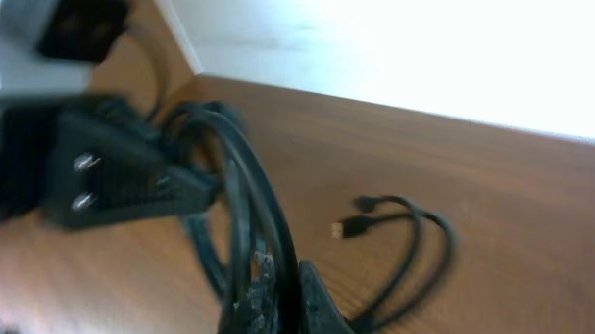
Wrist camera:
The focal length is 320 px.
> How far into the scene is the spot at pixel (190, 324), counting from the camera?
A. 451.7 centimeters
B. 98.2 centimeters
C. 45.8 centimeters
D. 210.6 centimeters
C
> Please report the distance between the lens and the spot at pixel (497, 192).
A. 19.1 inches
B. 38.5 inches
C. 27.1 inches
A
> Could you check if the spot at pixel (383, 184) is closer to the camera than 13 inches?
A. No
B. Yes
A
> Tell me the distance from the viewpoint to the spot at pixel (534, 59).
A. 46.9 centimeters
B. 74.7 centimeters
A
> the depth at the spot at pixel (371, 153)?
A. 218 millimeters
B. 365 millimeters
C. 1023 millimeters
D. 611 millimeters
D
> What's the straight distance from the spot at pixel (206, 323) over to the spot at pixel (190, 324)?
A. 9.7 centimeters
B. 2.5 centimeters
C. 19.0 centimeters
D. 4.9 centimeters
B
